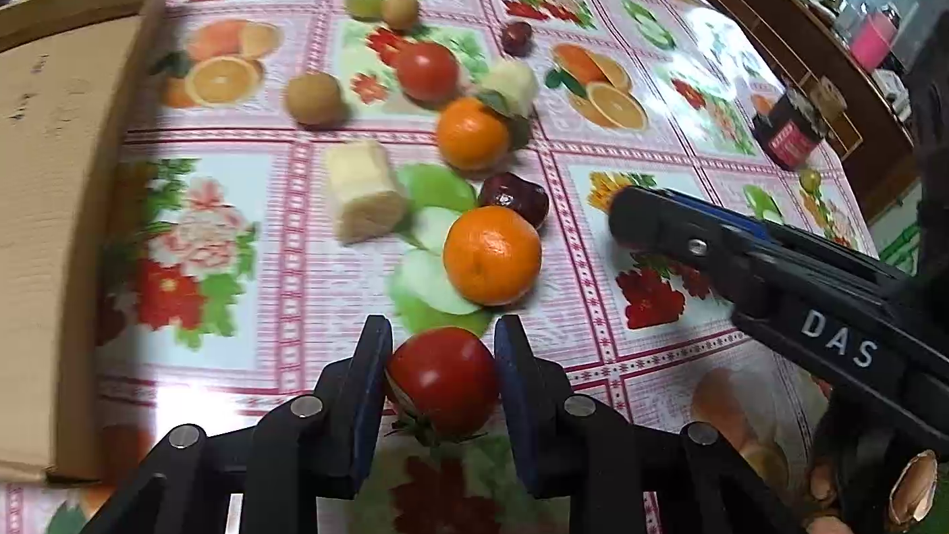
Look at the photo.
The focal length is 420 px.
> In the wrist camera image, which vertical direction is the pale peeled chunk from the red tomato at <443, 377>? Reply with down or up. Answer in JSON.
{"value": "up"}
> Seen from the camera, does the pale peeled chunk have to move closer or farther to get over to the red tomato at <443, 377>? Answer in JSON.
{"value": "closer"}
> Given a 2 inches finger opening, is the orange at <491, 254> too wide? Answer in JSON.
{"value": false}
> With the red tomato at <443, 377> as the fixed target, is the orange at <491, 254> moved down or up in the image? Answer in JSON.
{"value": "down"}
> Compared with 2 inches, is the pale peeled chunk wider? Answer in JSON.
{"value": false}
